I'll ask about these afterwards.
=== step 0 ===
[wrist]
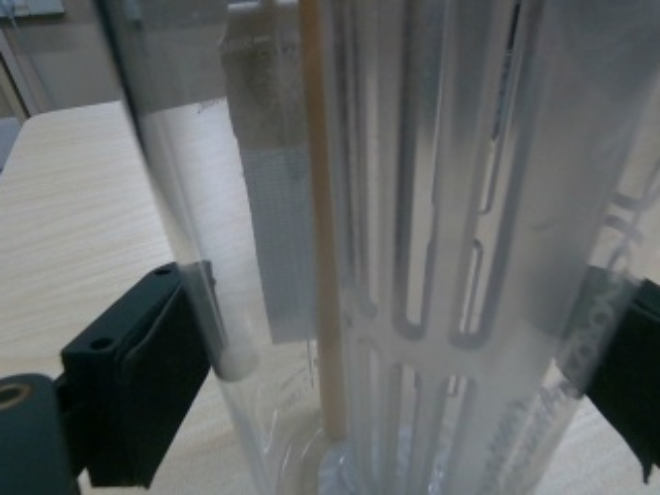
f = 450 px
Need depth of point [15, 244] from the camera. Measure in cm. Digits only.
26
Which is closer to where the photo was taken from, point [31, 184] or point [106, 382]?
point [106, 382]
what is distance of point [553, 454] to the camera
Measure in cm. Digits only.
14
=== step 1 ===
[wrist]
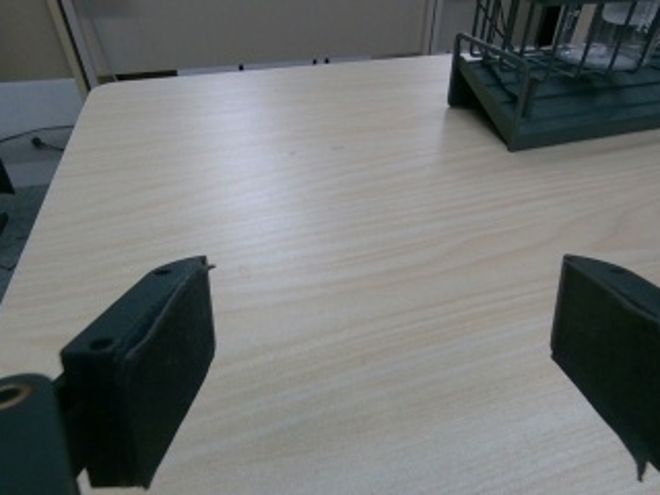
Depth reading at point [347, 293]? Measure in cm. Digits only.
21
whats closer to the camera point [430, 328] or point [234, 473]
point [234, 473]
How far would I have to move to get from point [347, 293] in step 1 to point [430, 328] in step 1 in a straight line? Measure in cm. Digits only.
4
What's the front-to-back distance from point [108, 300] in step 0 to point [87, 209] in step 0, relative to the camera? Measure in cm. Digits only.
7
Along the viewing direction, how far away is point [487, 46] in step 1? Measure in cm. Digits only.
34
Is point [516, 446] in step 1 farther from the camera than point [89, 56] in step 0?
No
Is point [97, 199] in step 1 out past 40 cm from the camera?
No
